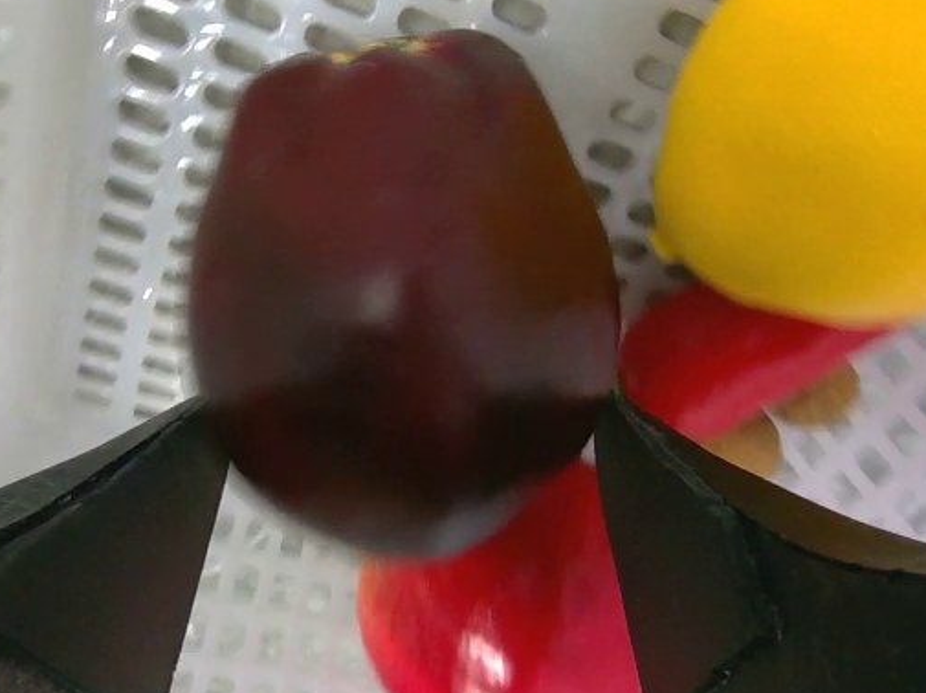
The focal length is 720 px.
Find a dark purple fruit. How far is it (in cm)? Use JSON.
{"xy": [402, 286], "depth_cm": 10.4}
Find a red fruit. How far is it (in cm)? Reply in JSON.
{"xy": [494, 662], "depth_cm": 14.5}
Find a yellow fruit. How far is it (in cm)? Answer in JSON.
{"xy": [842, 103], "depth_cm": 9.8}
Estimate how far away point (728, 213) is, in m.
0.12
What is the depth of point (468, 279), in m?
0.10
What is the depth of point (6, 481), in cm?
18.2
